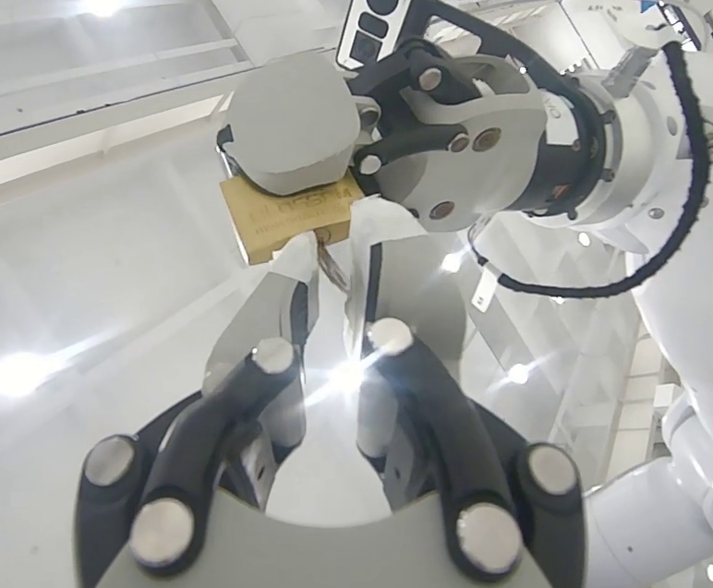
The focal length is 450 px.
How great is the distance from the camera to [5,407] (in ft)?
8.065

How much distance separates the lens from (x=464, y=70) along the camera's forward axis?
0.155m

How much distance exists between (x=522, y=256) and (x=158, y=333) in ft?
12.548

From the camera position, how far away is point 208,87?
315.9 centimetres

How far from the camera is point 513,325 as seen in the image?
4785mm

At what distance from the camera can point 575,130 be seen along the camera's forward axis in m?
0.186

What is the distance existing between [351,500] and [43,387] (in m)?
2.168

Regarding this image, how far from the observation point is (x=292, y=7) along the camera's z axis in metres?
3.788

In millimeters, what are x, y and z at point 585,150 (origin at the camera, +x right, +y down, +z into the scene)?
(98, -62, 189)

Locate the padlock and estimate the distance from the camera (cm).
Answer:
(286, 216), 13.7 cm

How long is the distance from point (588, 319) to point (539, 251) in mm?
1014

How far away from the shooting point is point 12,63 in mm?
2498

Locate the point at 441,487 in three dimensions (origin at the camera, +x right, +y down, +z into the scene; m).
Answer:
(0.013, 0.028, 0.071)

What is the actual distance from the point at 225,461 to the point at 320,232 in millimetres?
81

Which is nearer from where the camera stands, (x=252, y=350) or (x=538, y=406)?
(x=252, y=350)

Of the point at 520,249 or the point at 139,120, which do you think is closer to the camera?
the point at 139,120

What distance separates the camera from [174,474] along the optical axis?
6.6cm

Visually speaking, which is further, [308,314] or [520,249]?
[520,249]

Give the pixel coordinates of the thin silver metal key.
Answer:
[332,265]
